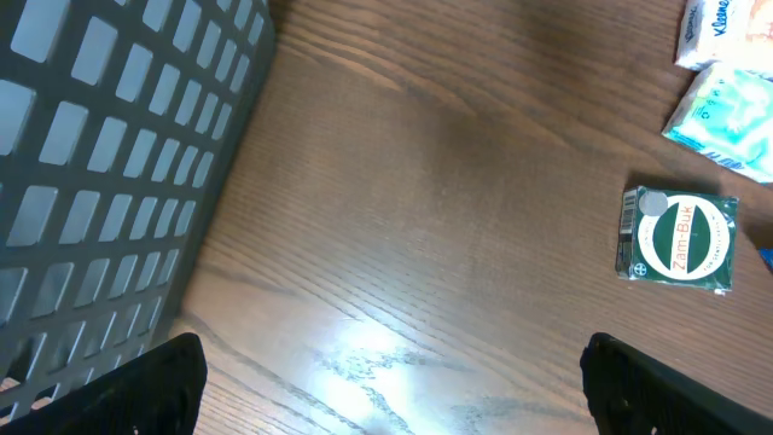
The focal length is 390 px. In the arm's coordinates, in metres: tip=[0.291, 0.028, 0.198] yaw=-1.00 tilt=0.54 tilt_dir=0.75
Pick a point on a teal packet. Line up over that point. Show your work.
Teal packet: pixel (720, 122)
Spot straight below the gripper: (416, 283)
Error right in the picture ≈ 0.198 m
Error up in the picture ≈ 0.110 m
Picture right, in the arm's axes = (cos(yaw), sin(yaw)) = (cos(-1.00), sin(-1.00)) = (0.540, -0.841)
Picture up, in the arm's axes = (-sin(yaw), cos(yaw)) = (0.841, 0.540)
Move = error right × picture right + error up × picture up = 0.198 × (0.540, -0.841) + 0.110 × (0.841, 0.540) = (0.199, -0.107) m
New position = tip + move = (0.291, 0.028) + (0.199, -0.107) = (0.490, -0.079) m
Distance to move = √(0.199² + (-0.107)²) = 0.226 m
Lined up to begin with (within 0.02 m)? 0.226 ≥ 0.02, so no
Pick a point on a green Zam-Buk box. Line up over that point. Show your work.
Green Zam-Buk box: pixel (678, 224)
Spot straight below the gripper: (416, 283)
Error right in the picture ≈ 0.173 m
Error up in the picture ≈ 0.044 m
Picture right, in the arm's axes = (cos(yaw), sin(yaw)) = (cos(-1.00), sin(-1.00)) = (0.540, -0.841)
Picture up, in the arm's axes = (-sin(yaw), cos(yaw)) = (0.841, 0.540)
Move = error right × picture right + error up × picture up = 0.173 × (0.540, -0.841) + 0.044 × (0.841, 0.540) = (0.130, -0.122) m
New position = tip + move = (0.291, 0.028) + (0.130, -0.122) = (0.421, -0.094) m
Distance to move = √(0.130² + (-0.122)²) = 0.178 m
Lined up to begin with (within 0.02 m)? 0.178 ≥ 0.02, so no
